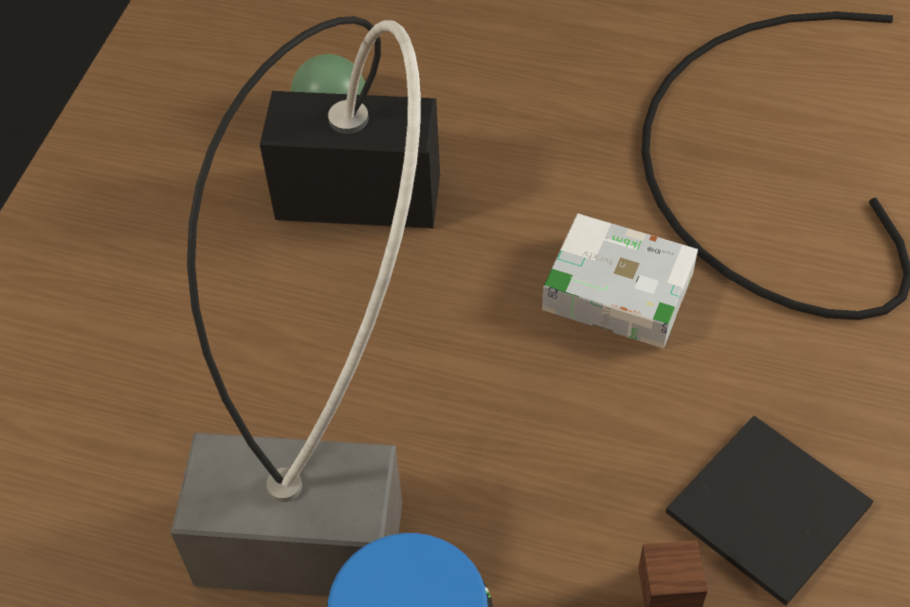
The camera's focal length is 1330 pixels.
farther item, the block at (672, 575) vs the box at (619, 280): The box.
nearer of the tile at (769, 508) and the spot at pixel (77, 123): The tile at (769, 508).
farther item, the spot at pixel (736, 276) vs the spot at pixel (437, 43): The spot at pixel (437, 43).
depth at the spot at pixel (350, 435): 85.9 centimetres.
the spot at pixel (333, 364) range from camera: 89.1 centimetres.
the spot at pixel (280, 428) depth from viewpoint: 86.3 centimetres.
